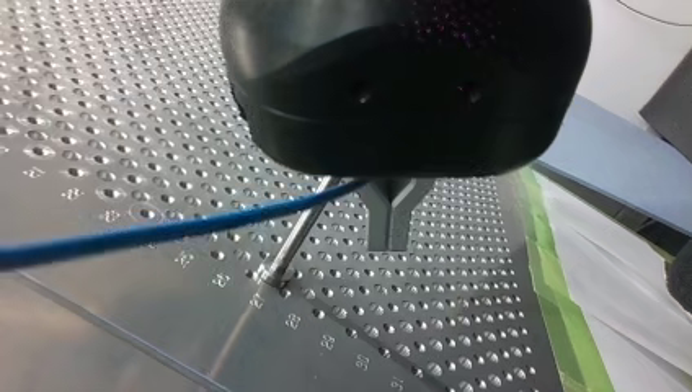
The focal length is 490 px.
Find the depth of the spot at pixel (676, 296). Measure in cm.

74 cm from the camera.

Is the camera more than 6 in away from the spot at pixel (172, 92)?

Yes.

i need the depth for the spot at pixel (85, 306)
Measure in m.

I'd say 0.19 m.

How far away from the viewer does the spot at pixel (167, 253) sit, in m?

Approximately 0.23 m.

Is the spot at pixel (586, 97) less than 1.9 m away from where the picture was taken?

Yes.

